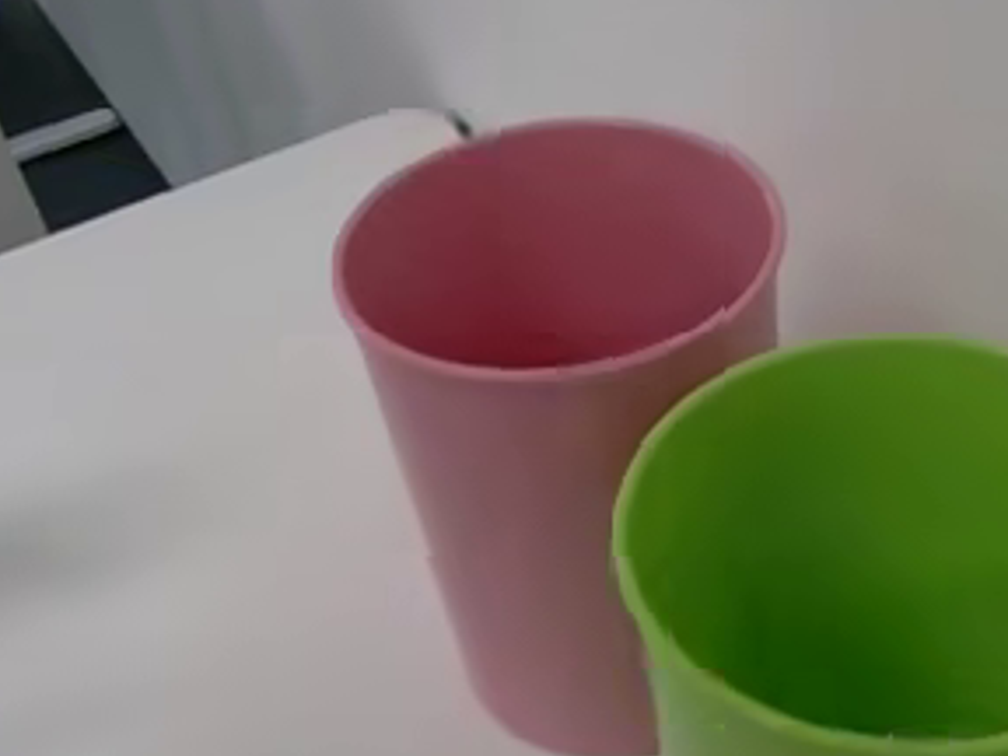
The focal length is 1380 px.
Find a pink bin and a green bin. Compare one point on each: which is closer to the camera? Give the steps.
Pink bin: at (512, 334), depth ≈ 62.0 cm
Green bin: at (904, 677), depth ≈ 55.4 cm
Depths: 55.4 < 62.0
Answer: green bin
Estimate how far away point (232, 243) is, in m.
0.92
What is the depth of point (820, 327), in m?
0.70
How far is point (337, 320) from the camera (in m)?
0.85
